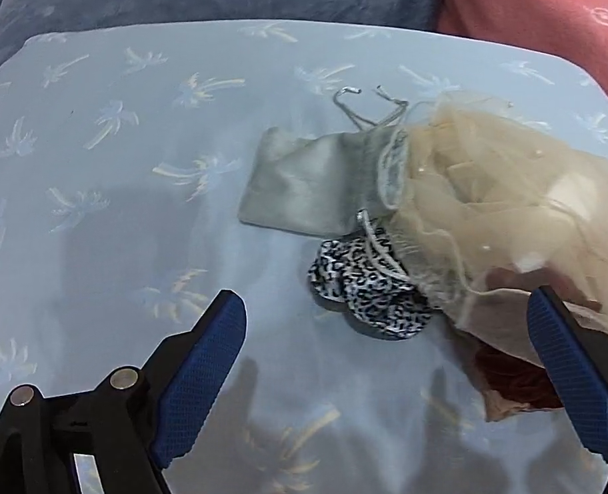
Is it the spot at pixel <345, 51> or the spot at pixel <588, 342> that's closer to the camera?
the spot at pixel <588, 342>
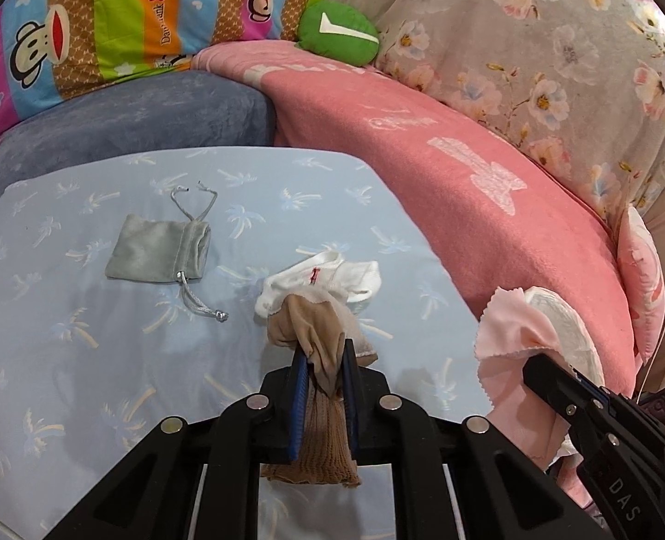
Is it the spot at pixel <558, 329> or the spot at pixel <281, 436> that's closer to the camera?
the spot at pixel <281, 436>
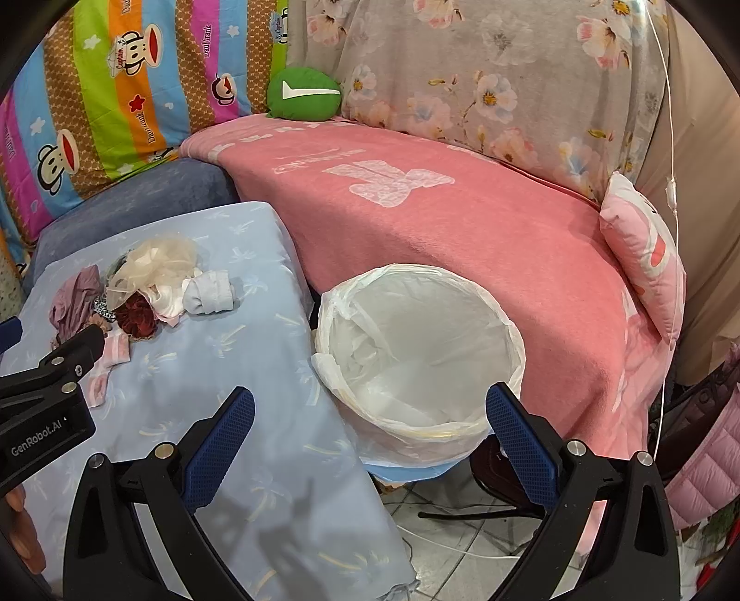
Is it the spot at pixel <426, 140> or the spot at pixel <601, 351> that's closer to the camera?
the spot at pixel <601, 351>
